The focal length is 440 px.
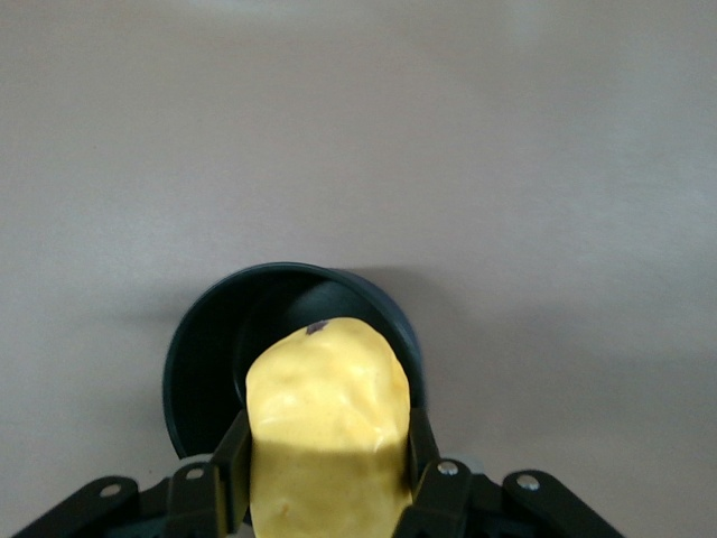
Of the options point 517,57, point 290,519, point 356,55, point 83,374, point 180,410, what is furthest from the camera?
point 83,374

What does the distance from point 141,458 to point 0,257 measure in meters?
0.234

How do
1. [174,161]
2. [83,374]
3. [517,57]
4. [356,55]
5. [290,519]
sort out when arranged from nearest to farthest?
[290,519] < [517,57] < [356,55] < [174,161] < [83,374]

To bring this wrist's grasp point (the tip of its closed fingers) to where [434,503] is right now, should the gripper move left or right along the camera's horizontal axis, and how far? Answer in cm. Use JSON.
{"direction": "right", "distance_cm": 2.7}

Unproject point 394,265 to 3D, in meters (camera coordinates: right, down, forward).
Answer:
(0.026, -0.004, 0.332)

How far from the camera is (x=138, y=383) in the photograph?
379 mm

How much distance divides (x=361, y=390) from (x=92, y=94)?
1.296ft

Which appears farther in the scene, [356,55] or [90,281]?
[90,281]

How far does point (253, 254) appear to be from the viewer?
0.355 metres

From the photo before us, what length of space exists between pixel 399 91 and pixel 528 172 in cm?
11.3

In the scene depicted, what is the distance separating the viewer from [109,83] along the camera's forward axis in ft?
1.243

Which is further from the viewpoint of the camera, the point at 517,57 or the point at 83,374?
the point at 83,374

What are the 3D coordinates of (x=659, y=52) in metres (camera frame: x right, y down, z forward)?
(0.203, -0.149, 0.293)

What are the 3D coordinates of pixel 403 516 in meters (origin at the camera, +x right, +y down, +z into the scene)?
(0.009, 0.051, 0.089)

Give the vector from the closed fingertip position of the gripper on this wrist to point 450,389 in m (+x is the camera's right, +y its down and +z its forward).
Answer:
(0.078, 0.029, 0.162)

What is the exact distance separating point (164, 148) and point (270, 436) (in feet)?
1.031

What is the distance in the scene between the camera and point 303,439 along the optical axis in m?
0.133

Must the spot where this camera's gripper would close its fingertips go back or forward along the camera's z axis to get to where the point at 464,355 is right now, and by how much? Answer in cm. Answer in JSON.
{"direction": "forward", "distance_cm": 15.9}

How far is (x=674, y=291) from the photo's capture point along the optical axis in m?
0.294

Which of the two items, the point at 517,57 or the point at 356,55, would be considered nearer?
the point at 517,57

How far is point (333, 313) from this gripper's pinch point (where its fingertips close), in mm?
181

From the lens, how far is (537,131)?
0.309 meters

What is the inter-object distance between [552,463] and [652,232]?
178mm

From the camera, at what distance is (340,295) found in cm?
34.0

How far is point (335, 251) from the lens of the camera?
34.0 centimetres

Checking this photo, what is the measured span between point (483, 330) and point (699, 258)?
15.1 centimetres

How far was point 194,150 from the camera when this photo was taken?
36.3 centimetres
